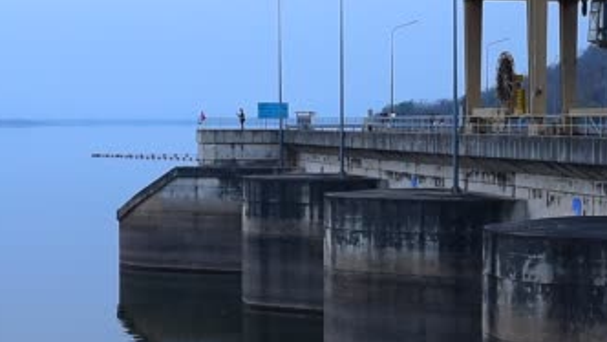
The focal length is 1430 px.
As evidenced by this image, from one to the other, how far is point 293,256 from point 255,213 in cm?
237

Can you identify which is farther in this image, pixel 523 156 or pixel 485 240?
pixel 523 156

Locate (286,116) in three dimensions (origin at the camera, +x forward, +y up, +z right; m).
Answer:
(75.20, 2.88, -0.91)

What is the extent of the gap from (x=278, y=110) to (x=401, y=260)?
3710 cm

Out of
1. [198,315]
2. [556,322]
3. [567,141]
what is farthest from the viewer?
[198,315]

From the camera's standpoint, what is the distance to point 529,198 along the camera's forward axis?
3804cm

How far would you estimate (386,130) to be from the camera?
56.6 metres

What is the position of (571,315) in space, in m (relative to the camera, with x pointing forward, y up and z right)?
(25.98, -2.63, 4.87)

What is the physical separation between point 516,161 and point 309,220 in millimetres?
12911

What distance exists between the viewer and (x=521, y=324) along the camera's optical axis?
26973 mm

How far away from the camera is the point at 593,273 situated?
25664 mm

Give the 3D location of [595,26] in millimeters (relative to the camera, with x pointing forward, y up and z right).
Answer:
(44600, 4523, 9133)

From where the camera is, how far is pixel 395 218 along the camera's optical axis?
37852 mm

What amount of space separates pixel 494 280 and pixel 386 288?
9.97m

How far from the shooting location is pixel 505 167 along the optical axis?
3954cm

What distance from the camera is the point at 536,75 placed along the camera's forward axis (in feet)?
141

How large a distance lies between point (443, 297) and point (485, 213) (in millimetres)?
2564

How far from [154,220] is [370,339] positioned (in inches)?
1014

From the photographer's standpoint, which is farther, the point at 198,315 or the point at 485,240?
the point at 198,315

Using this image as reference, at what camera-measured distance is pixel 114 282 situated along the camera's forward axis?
216 feet

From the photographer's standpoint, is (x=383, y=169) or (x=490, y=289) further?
(x=383, y=169)

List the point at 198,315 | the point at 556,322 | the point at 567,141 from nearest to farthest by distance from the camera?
the point at 556,322
the point at 567,141
the point at 198,315

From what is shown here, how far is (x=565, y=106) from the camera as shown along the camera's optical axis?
4594cm
